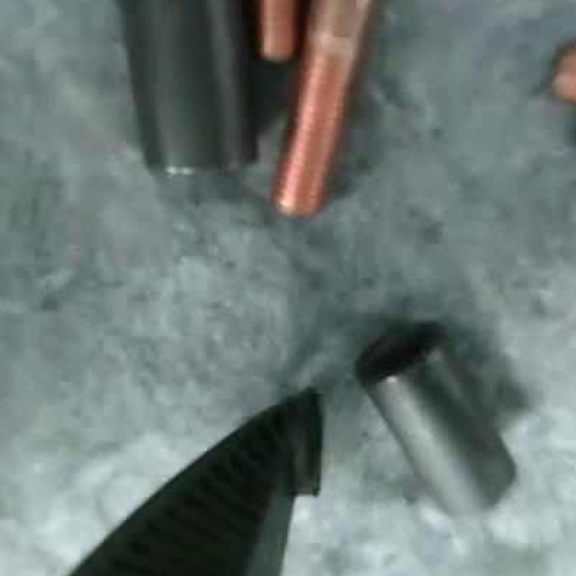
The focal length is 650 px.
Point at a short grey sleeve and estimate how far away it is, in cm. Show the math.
Pixel: (435, 424)
Endpoints: (386, 331), (491, 506)
Size in the image = √((491 - 386)² + (506 - 331)²) = 204 px
True size ≈ 3.8 cm
Distance from the camera = focal length × true size / size in the image = 650 × 3.8 / 204 = 12.1 cm
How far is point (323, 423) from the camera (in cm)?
12.6
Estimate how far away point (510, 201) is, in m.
0.115
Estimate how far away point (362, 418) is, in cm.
12.7
